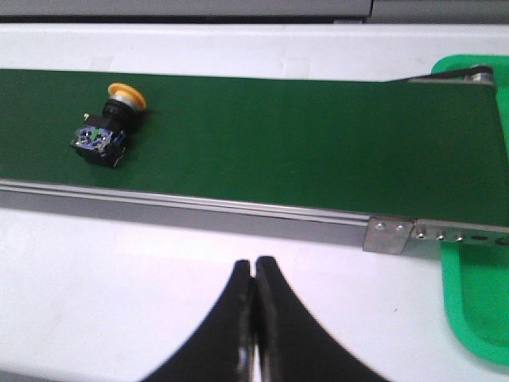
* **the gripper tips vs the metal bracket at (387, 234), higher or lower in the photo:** lower
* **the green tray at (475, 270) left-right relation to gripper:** right
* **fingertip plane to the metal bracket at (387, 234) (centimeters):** 19.7
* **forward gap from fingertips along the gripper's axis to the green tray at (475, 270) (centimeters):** 19.9
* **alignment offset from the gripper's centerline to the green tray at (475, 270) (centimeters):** 19.1 right, 12.3 down
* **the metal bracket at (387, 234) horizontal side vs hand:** right
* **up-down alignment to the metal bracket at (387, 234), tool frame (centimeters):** 8.6 down
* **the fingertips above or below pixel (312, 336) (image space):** above
